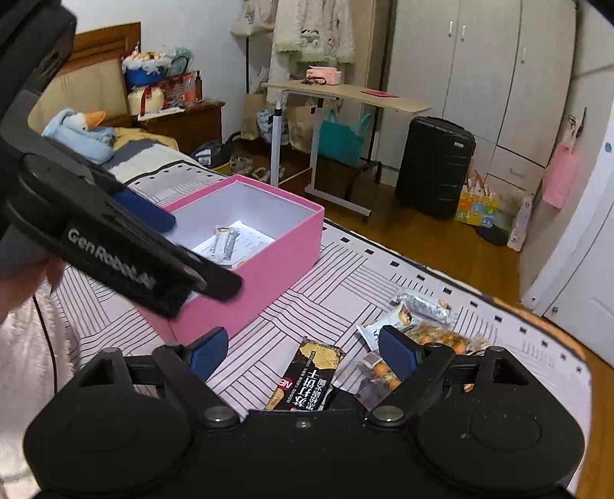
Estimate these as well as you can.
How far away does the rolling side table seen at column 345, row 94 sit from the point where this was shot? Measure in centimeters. 85.3 centimeters
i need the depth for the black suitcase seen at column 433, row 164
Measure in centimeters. 133.0 centimeters
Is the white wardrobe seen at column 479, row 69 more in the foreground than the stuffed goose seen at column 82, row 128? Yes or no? no
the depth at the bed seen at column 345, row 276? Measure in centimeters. 48.4 centimeters
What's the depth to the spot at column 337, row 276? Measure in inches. 19.1 inches
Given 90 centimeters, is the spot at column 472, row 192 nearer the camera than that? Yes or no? no
